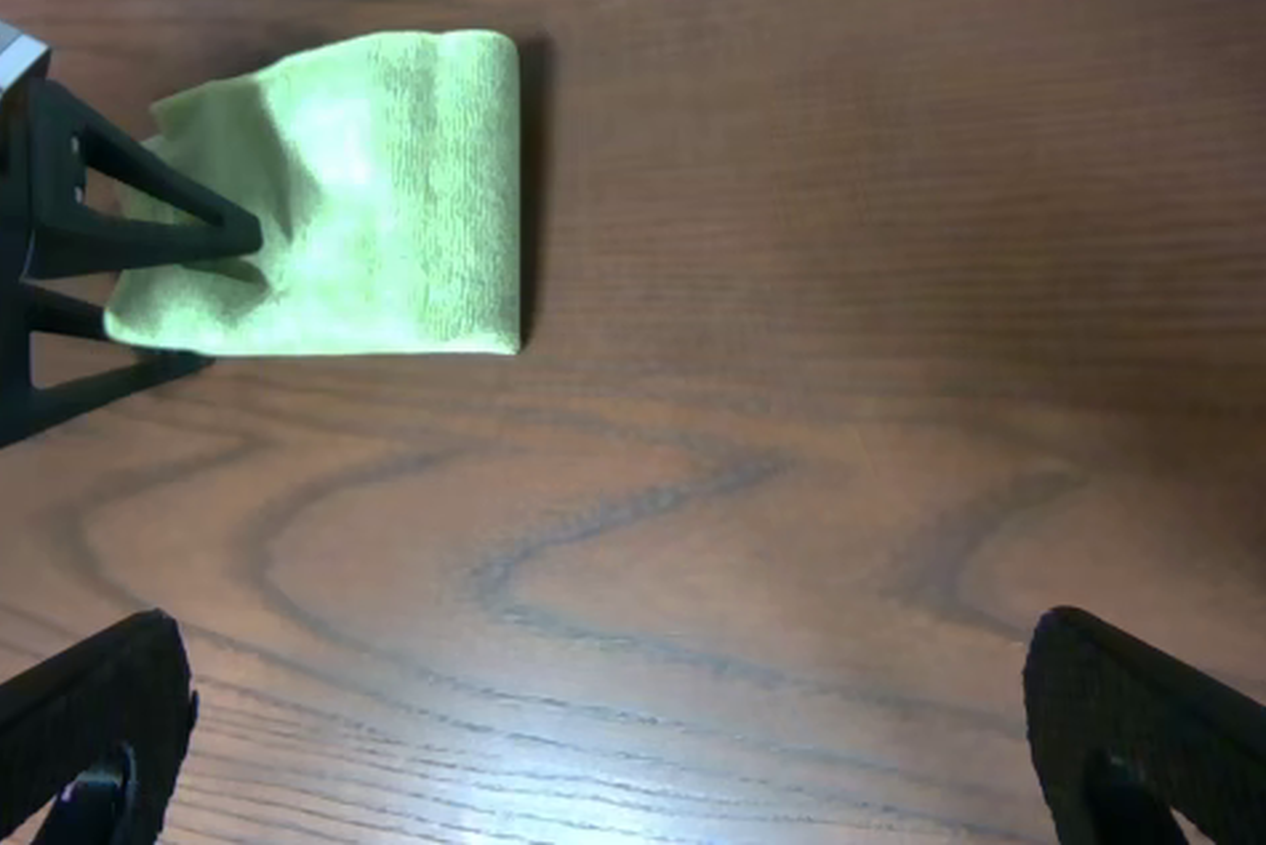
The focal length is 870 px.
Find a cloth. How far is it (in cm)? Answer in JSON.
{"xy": [361, 142], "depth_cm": 29.6}
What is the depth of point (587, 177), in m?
0.312
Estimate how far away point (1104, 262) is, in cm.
24.8
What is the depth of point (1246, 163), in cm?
24.3
